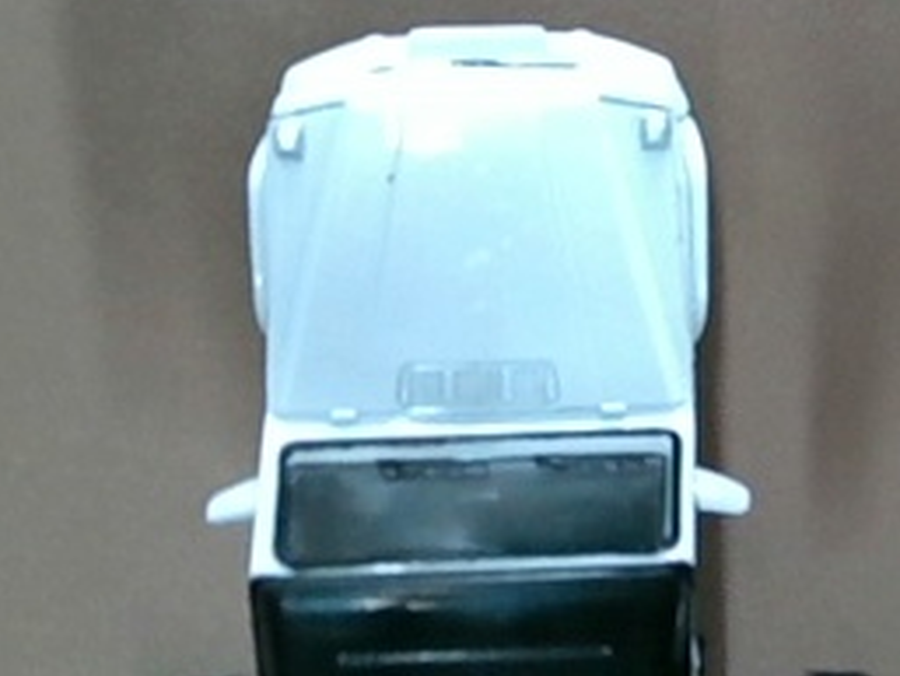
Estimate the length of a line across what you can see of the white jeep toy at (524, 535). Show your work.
Actual size ≈ 4.4 cm
Endpoints: (250, 535), (698, 535)
Size in the image = 698 - 250 = 448 px
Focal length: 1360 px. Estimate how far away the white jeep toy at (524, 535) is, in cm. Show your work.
Depth = focal length * actual size / size in the image = 1360 * 4.4 / 448 = 13.4 cm
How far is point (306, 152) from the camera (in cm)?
14.3
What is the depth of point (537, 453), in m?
0.14
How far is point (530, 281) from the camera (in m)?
0.14
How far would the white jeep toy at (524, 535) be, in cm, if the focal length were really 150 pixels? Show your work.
Depth = focal length * actual size / size in the image = 150 * 4.4 / 448 = 1.5 cm
